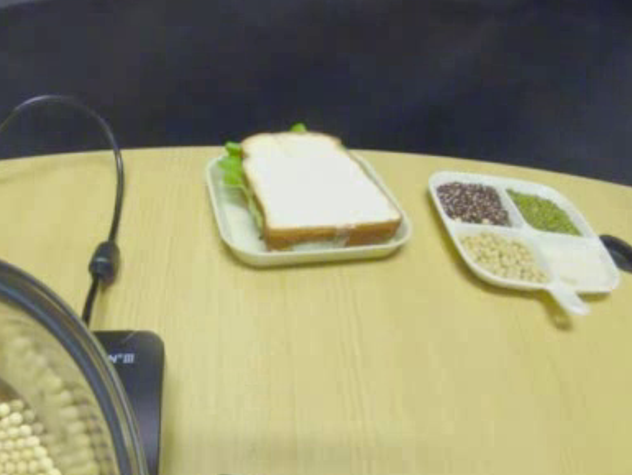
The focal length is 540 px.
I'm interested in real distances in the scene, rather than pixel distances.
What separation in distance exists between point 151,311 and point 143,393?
8.9 centimetres

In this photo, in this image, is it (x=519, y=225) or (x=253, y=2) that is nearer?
(x=519, y=225)

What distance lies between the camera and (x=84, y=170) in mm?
477

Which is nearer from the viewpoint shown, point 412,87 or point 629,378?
point 629,378

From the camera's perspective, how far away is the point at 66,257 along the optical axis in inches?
14.56

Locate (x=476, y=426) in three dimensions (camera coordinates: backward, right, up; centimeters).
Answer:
(-29.9, 10.6, -12.5)

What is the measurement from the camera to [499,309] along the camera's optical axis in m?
0.389

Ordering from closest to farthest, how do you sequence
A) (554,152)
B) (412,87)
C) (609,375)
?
1. (609,375)
2. (412,87)
3. (554,152)

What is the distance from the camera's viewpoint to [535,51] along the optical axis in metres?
0.616

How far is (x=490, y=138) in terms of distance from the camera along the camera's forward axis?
2.295ft

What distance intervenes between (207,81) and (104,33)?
13.3cm

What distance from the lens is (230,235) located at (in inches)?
15.63

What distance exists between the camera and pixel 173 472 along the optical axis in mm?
247

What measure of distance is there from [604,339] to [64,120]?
1.927 ft

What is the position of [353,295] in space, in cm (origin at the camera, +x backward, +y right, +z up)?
(-37.8, 2.8, -4.6)

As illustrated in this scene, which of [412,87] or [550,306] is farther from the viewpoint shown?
[412,87]

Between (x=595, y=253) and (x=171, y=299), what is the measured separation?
381mm

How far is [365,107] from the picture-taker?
2.110ft

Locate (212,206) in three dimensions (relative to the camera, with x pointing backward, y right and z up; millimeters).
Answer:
(-444, -86, 32)

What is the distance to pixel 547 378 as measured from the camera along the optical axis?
340 millimetres

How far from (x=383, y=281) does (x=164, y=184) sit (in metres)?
0.219

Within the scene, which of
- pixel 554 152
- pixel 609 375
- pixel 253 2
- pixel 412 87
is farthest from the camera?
pixel 554 152

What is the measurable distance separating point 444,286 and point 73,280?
27.8cm
